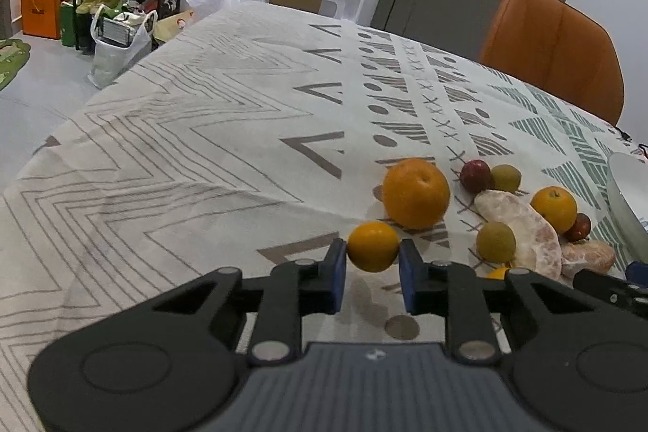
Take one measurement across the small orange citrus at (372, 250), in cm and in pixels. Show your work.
True size ≈ 2.1 cm
Edges: (370, 272), (375, 220)
Apparent size = √((375 - 370)² + (272 - 220)²) = 52 px
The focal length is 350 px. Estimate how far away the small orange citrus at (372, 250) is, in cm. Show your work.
Distance from the camera = focal length × true size / apparent size = 350 × 2.1 / 52 = 14.1 cm
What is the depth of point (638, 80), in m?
1.015
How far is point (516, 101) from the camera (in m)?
0.433
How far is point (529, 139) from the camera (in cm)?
36.5
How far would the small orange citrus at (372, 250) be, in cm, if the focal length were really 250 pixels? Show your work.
Distance from the camera = focal length × true size / apparent size = 250 × 2.1 / 52 = 10.1 cm
